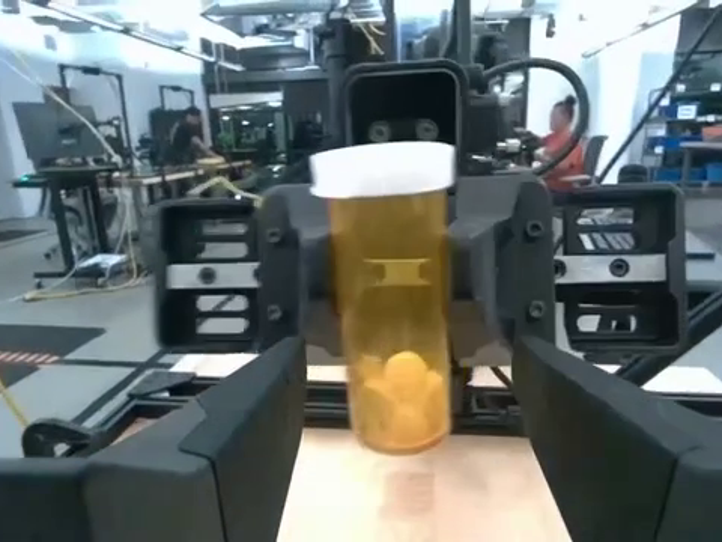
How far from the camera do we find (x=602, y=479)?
72 mm

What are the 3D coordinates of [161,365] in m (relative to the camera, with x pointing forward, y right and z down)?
(2.579, -1.053, 0.497)

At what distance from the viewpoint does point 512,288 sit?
5.92 inches

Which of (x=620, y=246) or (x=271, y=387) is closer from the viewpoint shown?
(x=271, y=387)

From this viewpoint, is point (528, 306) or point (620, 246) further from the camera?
point (620, 246)

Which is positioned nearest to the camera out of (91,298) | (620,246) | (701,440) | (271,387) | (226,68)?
(701,440)

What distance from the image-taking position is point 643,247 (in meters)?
0.171

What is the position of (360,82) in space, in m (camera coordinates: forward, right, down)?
(0.189, 0.000, -0.073)

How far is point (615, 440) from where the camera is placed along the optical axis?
0.069 m

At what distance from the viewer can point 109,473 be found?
40mm

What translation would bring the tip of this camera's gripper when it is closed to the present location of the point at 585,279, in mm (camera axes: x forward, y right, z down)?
(57, 66, -17)

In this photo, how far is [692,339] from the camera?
46.4cm

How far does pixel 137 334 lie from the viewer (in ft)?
9.731

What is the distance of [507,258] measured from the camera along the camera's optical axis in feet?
0.495

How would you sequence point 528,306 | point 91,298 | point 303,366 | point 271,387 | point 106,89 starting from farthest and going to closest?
1. point 106,89
2. point 91,298
3. point 528,306
4. point 303,366
5. point 271,387

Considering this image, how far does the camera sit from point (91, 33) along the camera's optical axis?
16.461 ft

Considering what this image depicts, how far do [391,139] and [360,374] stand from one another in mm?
124

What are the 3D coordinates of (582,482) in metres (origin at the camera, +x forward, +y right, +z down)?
(0.078, 0.036, 0.035)

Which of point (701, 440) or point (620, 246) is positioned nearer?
point (701, 440)

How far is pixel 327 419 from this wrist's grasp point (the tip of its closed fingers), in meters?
0.459

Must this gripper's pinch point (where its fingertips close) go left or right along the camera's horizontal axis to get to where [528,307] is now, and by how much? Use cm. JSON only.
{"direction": "right", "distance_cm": 4.0}

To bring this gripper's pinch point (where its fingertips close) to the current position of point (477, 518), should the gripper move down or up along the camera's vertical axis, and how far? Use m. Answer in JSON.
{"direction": "down", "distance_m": 0.189}

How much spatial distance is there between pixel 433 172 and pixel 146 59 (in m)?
5.894

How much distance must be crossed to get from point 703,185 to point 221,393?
252.17 inches

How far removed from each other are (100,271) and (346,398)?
4.014m

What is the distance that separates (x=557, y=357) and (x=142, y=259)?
4.562 meters

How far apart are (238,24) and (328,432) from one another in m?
5.516
